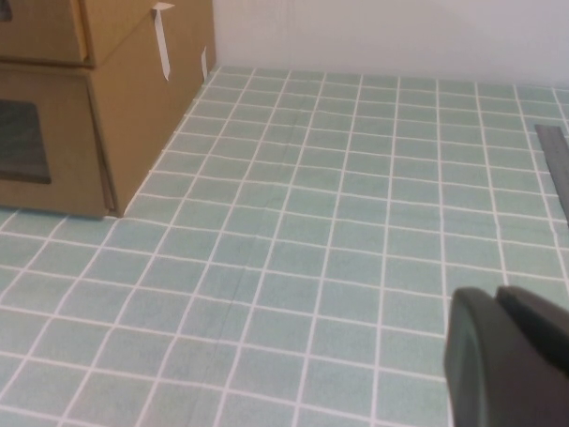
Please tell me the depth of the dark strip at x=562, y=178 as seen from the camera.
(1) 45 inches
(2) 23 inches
2
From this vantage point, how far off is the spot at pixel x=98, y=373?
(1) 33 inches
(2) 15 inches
2
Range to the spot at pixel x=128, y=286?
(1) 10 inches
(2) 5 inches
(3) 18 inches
3
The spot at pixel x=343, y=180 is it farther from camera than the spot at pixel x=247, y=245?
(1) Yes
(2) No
1
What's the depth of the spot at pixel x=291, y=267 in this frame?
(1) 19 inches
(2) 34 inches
1
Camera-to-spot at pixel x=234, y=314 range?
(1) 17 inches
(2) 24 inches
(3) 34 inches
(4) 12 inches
1
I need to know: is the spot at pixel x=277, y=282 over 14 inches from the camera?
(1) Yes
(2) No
1
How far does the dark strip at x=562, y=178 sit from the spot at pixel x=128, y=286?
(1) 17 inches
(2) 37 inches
1
